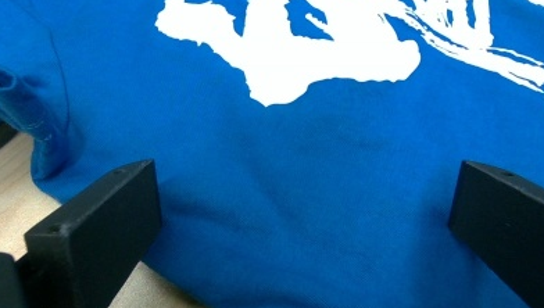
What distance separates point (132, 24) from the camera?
It's 12.2 centimetres away.
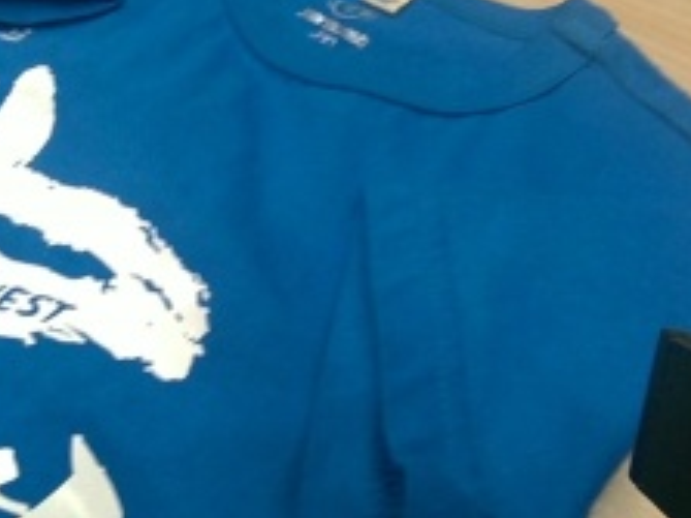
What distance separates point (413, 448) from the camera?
It's 13.2 centimetres away.
